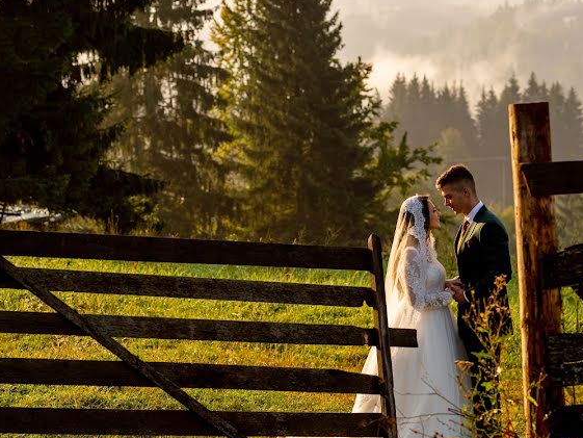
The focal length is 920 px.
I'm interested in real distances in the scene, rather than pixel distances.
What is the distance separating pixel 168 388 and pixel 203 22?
3795 centimetres

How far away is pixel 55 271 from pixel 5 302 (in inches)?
299

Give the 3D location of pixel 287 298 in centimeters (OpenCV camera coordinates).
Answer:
(-3, 58, 669)

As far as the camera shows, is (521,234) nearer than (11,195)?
Yes

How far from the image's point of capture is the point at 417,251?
7.95m

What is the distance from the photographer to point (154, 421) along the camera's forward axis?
20.4 ft

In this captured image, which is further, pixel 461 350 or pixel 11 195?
pixel 11 195

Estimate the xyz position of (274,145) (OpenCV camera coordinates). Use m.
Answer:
(-0.73, -3.22, 39.92)

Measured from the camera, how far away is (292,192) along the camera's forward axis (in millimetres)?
39431

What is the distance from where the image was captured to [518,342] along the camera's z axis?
12090mm

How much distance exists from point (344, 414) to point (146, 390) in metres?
4.09

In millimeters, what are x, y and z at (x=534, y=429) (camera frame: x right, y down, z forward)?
(1610, 1391, 6108)

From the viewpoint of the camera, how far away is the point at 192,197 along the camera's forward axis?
39.9 metres

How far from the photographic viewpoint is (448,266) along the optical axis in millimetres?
14456

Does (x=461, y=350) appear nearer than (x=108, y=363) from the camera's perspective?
No

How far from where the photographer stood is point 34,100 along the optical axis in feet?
62.8

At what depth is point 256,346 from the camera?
12.1 metres

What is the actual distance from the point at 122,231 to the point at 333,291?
48.2ft

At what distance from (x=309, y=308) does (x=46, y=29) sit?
9.35 m

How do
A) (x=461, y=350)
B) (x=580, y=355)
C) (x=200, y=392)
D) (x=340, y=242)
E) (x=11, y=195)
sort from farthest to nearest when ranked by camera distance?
(x=340, y=242) → (x=11, y=195) → (x=200, y=392) → (x=461, y=350) → (x=580, y=355)

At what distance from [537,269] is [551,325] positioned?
37 cm

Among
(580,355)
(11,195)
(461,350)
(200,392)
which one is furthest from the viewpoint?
(11,195)

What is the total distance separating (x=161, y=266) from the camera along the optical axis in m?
14.9
